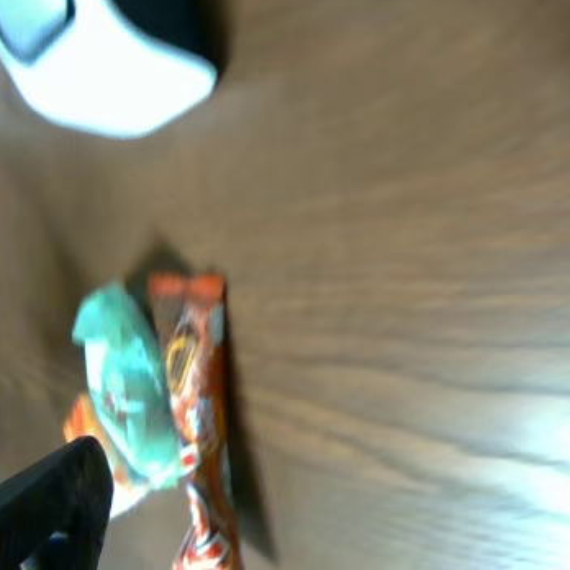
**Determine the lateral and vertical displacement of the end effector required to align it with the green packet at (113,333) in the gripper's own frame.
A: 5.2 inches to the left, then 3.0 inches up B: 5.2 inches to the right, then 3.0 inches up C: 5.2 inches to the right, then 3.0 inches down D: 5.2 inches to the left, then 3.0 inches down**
D

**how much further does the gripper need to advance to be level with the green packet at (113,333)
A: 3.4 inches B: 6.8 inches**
B

